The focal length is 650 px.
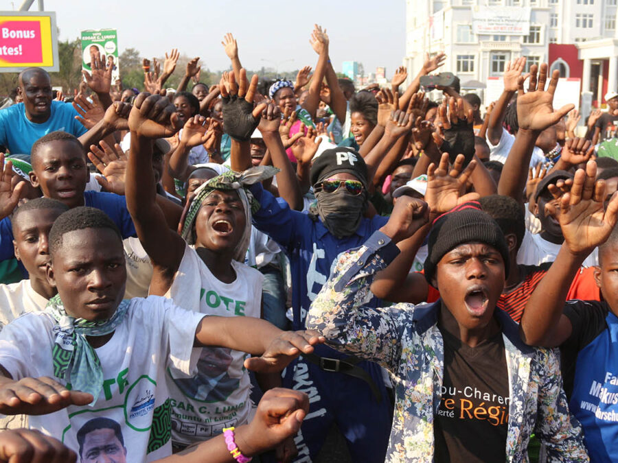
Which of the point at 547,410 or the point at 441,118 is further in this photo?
the point at 441,118

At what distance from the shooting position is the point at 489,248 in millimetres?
2332

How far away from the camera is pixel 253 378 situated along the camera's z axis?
139 inches

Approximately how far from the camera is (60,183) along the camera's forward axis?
10.9ft

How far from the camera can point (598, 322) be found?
2581mm

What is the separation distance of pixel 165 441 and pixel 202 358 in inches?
22.0

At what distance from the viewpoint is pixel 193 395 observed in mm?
2893

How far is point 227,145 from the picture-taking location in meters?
6.60

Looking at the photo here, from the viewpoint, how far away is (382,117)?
17.5ft

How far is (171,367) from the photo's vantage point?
7.92 ft

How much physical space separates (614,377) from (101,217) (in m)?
2.04

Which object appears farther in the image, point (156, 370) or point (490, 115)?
point (490, 115)

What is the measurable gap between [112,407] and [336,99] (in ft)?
20.6

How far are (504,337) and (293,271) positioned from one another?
147cm

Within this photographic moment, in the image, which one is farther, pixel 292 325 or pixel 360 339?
pixel 292 325

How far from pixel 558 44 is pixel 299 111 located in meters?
75.7

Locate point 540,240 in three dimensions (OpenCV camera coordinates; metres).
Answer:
(1.33, 0.05, 3.68)

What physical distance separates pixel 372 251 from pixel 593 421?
1126 mm

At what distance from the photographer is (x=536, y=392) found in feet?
7.55

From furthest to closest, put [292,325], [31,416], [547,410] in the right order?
[292,325] > [547,410] > [31,416]

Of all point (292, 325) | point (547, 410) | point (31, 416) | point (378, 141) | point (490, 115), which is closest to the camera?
point (31, 416)

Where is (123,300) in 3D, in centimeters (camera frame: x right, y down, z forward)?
(-68, 25, 239)

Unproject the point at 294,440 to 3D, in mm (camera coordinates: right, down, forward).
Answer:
(-74, 1062, 3295)
